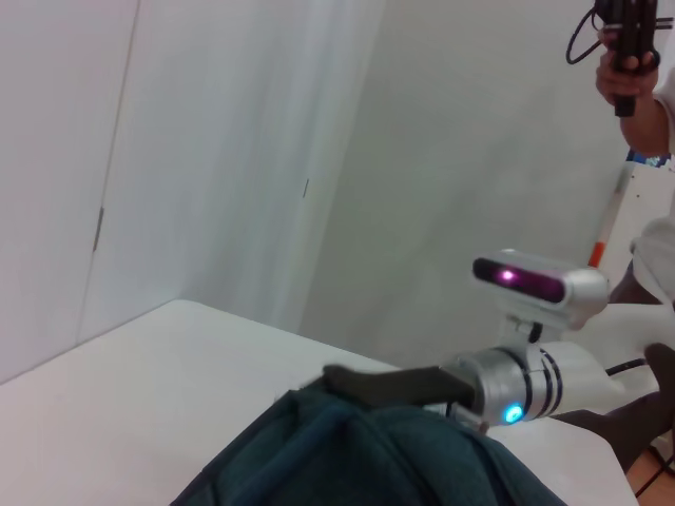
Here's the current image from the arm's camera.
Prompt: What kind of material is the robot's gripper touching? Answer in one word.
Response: Fabric

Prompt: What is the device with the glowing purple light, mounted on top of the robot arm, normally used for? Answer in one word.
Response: Sensing

Prompt: Work out how far the white table at (137, 368) is from the camera's viewpoint.
Response: 65.2 centimetres.

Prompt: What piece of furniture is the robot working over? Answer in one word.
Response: Table

